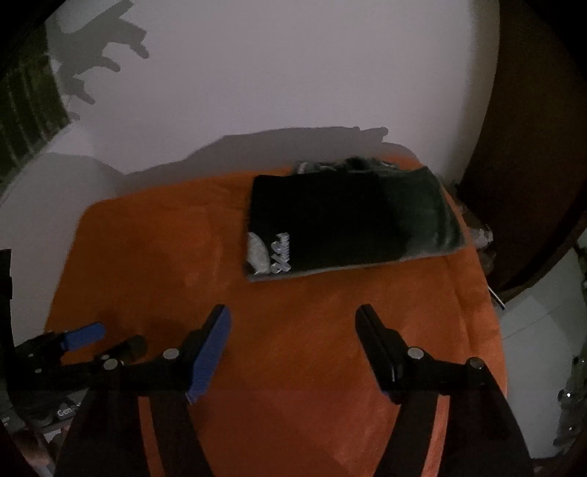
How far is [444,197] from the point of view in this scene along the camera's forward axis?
496 mm

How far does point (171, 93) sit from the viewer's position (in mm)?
551

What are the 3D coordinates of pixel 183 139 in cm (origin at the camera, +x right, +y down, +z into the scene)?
(-40.9, -41.6, 71.4)

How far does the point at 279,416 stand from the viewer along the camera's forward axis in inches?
12.31

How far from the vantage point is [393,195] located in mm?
509

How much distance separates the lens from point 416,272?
1.481 feet

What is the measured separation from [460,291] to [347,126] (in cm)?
69.4

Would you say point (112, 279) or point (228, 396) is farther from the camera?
point (112, 279)

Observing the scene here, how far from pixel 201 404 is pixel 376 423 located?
1.051 feet

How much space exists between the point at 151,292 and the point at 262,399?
1.190ft

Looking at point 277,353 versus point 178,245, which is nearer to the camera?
point 277,353

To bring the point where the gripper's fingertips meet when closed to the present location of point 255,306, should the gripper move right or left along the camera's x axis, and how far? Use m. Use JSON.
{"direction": "left", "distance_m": 0.074}

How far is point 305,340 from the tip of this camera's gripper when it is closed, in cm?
29.8

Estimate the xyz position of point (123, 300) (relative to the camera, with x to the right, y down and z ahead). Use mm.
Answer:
(-441, 134, 462)

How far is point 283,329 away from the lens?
1.352 feet

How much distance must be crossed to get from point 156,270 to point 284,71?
713mm

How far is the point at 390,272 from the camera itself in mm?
459

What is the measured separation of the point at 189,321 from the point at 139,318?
145 mm

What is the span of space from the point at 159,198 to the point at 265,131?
447mm

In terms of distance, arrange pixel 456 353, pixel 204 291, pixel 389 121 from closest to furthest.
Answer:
pixel 456 353, pixel 204 291, pixel 389 121

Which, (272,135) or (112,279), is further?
(272,135)

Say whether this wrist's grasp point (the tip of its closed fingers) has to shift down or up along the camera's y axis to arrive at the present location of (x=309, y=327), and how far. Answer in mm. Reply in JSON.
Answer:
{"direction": "down", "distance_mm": 112}

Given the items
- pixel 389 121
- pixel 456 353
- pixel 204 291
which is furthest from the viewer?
pixel 389 121

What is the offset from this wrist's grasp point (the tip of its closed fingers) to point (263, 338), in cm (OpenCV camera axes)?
(-5.4, 13.4, 27.4)

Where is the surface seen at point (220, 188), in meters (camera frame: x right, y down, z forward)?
(-0.224, -0.190, 0.664)

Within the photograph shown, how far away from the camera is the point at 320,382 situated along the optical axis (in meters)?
0.346

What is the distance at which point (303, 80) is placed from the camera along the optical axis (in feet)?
1.965
